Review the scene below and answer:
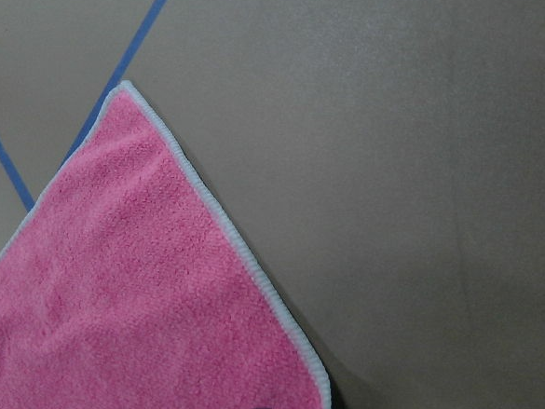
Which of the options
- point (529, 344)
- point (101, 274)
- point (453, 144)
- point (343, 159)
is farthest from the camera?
point (101, 274)

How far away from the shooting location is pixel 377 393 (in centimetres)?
16.0

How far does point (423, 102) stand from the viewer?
0.552ft

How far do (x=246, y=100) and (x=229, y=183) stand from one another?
4.3 centimetres

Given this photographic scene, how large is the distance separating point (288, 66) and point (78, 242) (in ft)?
0.55

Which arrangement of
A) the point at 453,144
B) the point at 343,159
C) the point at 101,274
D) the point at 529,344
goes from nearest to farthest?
the point at 529,344
the point at 453,144
the point at 343,159
the point at 101,274

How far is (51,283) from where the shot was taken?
27.2 centimetres

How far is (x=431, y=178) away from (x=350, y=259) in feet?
0.14

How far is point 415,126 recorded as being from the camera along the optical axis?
0.17 metres

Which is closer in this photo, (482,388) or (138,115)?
(482,388)

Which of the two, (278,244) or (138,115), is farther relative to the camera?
(138,115)

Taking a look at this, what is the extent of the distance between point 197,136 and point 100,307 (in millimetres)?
112

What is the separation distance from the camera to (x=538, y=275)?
139mm

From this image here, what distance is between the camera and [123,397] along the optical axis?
22.0cm

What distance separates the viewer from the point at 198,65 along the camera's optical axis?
23.9 cm

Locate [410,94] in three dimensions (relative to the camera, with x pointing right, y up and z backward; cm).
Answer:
(5.5, 4.4, -17.1)

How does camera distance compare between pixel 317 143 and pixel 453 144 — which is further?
pixel 317 143

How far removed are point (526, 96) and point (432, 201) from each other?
47 mm

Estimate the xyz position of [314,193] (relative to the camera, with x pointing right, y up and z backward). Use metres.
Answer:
(0.018, 0.005, -0.187)

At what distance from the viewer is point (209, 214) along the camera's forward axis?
21.3 centimetres

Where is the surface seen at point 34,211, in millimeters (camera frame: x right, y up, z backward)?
(-168, -5, -301)

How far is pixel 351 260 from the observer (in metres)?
0.17

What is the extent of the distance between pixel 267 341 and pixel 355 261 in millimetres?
51
